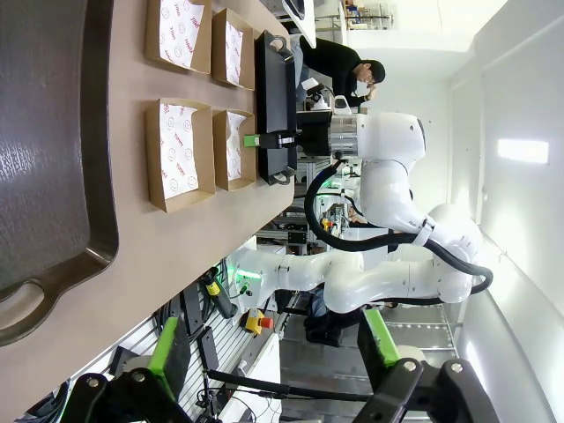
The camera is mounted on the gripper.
The spot at (35, 36) — depth? In millimeters, please. Leave out the unit. 189
In this picture, how far from the camera is the spot at (59, 44)? In millimeters, please. Leave out the unit. 219
Estimate the distance between the camera and the spot at (177, 149). In millimeters, please. Leave out the unit. 444
The spot at (306, 30) and the spot at (435, 338): which one is nearer to the camera? spot at (306, 30)
how far away is the spot at (413, 72) from the camera in this shot
In millimeters, please. Leave out the unit. 4099
